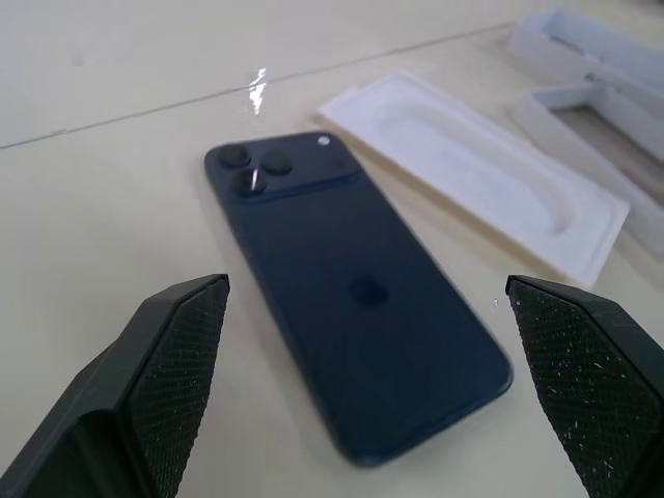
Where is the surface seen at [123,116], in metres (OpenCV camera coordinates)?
(-0.106, -0.068, 0.208)

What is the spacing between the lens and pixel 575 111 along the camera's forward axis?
1.035 feet

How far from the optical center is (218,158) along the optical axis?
0.191m

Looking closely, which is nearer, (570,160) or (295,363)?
(295,363)

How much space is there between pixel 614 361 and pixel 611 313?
0.040 feet

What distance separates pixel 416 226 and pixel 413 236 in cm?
1.7

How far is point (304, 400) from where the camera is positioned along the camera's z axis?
0.444ft

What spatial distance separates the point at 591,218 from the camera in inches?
8.67

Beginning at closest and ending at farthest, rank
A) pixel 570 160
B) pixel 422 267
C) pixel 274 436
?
pixel 274 436, pixel 422 267, pixel 570 160

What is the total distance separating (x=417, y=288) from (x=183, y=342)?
0.363 ft

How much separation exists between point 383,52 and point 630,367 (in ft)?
0.972

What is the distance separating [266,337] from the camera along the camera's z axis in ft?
0.486

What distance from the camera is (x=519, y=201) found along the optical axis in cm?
22.2

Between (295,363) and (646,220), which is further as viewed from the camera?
(646,220)

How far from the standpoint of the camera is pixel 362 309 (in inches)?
6.07

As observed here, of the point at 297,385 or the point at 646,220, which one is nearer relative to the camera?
the point at 297,385

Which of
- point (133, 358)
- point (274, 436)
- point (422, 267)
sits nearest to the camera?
point (133, 358)

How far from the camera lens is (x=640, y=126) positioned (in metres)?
0.302

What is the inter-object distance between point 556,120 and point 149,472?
0.295 m

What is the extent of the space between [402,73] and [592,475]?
0.275 meters

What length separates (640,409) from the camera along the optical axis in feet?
0.195

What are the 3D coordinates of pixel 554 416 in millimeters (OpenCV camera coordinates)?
(45, 34, 82)

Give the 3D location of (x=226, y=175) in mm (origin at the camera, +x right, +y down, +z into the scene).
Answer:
(-47, -34, 186)
